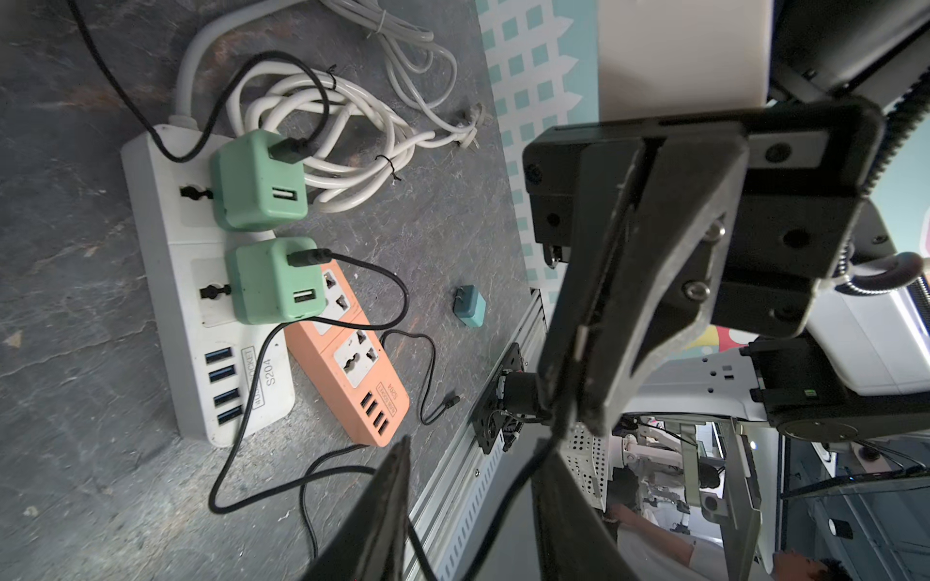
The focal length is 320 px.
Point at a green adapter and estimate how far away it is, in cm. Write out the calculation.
Location: (259, 190)
Edge pixels: (213, 186), (303, 174)
Span in pixels = sqrt((303 - 213)^2 + (186 - 174)^2) = 91 px
Actual span ≈ 4.8 cm
Distance = focal length * actual span / span in pixels = 320 * 4.8 / 91 = 16.9 cm
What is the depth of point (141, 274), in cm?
17.0
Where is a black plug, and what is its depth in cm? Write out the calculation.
Location: (305, 257)
Edge pixels: (287, 260), (332, 254)
Span in pixels = sqrt((332 - 287)^2 + (260 - 254)^2) = 45 px
Actual span ≈ 2.2 cm
Distance = focal length * actual span / span in pixels = 320 * 2.2 / 45 = 15.6 cm
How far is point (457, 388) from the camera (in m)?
0.435
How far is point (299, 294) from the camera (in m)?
0.169
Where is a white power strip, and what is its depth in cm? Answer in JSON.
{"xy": [211, 347], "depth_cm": 16.9}
